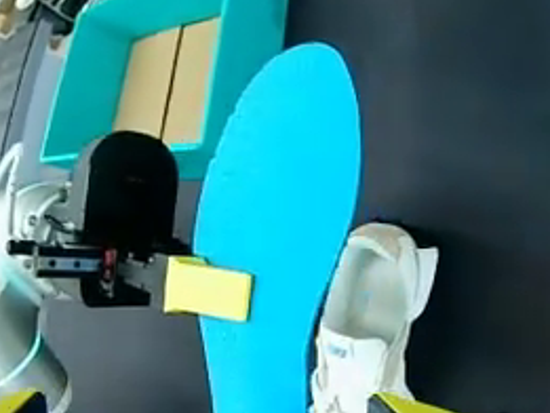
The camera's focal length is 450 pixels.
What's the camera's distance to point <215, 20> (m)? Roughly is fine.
Roughly 0.70 m from the viewpoint.
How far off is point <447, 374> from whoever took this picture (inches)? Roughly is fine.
It's roughly 17 in from the lens.
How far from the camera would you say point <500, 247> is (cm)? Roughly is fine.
Roughly 43 cm.
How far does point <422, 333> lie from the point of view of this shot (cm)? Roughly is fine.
It's 45 cm away.
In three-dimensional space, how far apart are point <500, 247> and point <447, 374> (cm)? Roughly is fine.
~14 cm
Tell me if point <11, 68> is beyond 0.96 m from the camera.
yes
